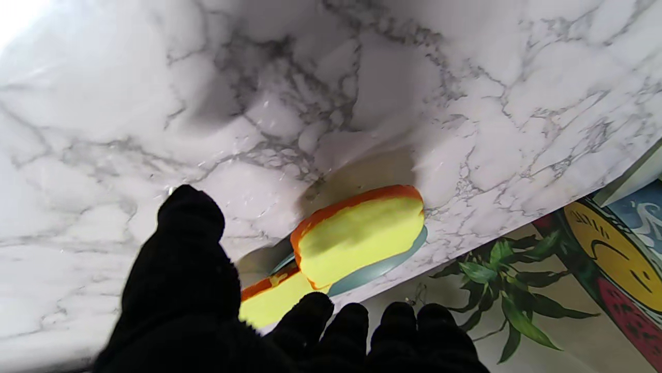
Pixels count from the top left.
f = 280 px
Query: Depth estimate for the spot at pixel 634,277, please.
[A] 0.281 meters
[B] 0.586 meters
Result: [B] 0.586 meters
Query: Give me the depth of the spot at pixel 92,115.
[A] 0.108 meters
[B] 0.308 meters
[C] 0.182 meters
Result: [A] 0.108 meters
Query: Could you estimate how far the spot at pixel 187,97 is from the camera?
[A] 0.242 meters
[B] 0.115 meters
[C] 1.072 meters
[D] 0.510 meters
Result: [B] 0.115 meters
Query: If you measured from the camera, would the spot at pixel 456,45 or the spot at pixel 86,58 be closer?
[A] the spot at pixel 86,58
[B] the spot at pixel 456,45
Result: [A] the spot at pixel 86,58
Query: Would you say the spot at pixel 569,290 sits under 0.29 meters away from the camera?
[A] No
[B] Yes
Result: [A] No
